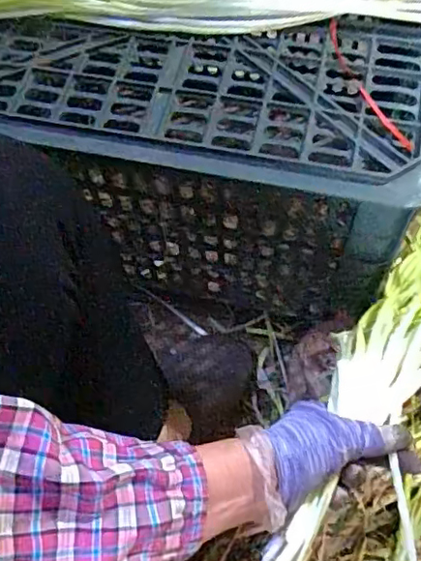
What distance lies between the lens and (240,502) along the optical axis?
392 millimetres

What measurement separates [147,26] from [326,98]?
0.189 metres

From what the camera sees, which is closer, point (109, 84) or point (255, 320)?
point (109, 84)

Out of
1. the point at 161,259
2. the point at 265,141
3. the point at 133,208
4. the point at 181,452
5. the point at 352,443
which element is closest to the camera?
the point at 181,452

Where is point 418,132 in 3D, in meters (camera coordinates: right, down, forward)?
(0.179, -0.128, 0.496)

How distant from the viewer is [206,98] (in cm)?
52.1

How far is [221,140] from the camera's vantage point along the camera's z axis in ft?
1.633

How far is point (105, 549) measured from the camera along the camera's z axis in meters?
0.335

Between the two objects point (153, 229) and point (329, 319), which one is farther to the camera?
point (329, 319)

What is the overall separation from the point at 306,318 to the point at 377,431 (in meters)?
0.272

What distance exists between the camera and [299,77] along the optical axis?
0.523 meters

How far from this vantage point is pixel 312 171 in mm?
481

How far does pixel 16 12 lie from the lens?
55.8 centimetres

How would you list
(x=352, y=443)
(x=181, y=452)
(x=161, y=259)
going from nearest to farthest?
1. (x=181, y=452)
2. (x=352, y=443)
3. (x=161, y=259)

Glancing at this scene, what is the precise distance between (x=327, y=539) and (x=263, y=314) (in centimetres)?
26.3

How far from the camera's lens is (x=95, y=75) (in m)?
0.533

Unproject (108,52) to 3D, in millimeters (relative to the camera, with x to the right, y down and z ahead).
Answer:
(-98, -219, 546)

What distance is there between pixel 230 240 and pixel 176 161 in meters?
0.133

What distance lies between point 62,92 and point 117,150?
8.6 centimetres

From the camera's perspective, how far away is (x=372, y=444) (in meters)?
0.437

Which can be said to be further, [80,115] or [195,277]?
[195,277]

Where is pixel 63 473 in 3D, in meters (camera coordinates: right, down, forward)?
(-0.085, 0.111, 0.329)

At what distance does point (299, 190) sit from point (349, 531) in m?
0.367
